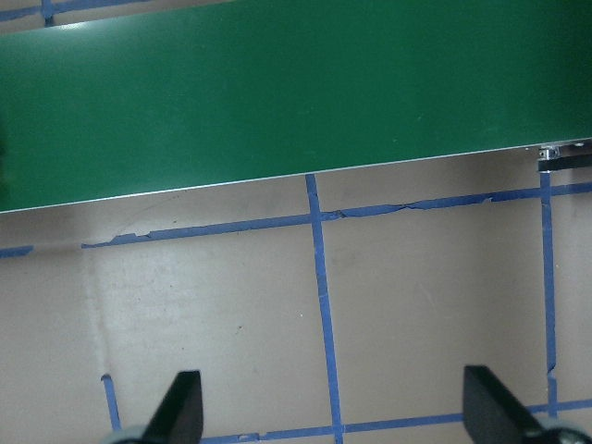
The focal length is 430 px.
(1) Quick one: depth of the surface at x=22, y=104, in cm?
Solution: 37.0
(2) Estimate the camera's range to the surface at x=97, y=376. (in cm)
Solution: 47.8
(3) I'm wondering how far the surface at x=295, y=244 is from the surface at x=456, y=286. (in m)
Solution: 0.177
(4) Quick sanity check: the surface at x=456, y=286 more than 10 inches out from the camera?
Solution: Yes.
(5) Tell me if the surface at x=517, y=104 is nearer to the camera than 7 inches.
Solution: No.
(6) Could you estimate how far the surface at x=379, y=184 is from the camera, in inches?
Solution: 17.5
